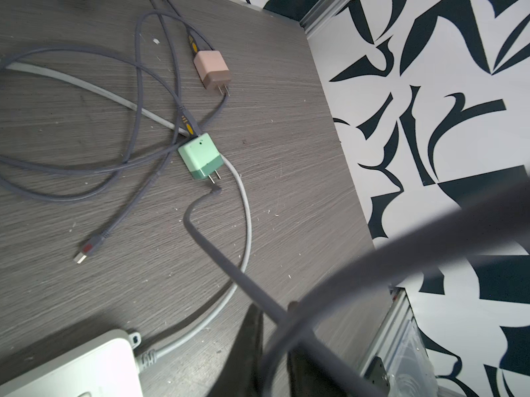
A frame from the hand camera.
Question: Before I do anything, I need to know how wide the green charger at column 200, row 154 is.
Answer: 44 millimetres

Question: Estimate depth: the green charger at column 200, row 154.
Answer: 282 millimetres

